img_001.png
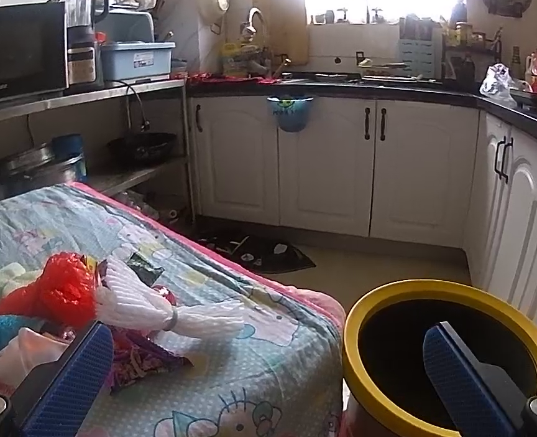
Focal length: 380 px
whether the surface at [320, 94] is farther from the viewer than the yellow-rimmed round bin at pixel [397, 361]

yep

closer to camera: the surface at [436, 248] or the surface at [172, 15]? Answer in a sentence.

When the surface at [436, 248] and the surface at [172, 15] are compared by distance to the camera, the closer is the surface at [436, 248].

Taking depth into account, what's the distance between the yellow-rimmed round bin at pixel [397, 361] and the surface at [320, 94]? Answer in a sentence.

From the yellow-rimmed round bin at pixel [397, 361] to the surface at [320, 94] it is 1.19 m.

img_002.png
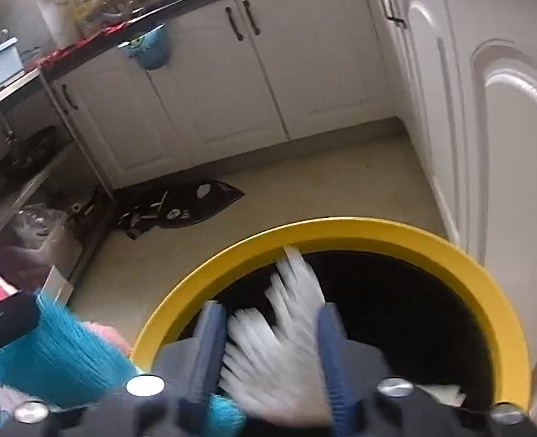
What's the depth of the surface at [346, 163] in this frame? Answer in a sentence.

The depth of the surface at [346, 163] is 1.37 m.

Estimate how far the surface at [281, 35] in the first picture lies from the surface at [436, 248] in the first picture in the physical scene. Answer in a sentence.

Between the surface at [436, 248] in the first picture and the surface at [281, 35] in the first picture, the distance is 1.36 m.

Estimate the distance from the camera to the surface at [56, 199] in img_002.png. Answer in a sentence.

The surface at [56, 199] in img_002.png has a depth from the camera of 1.44 m.

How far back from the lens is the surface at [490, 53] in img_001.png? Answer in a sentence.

The z-distance from the camera to the surface at [490, 53] in img_001.png is 1.51 m.

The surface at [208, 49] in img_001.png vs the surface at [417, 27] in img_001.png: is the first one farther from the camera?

yep

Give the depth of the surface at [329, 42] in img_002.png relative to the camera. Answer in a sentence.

Measured from the camera, the surface at [329, 42] in img_002.png is 1.18 m away.

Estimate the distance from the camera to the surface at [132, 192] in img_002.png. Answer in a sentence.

Seen from the camera, the surface at [132, 192] in img_002.png lies at a depth of 1.67 m.

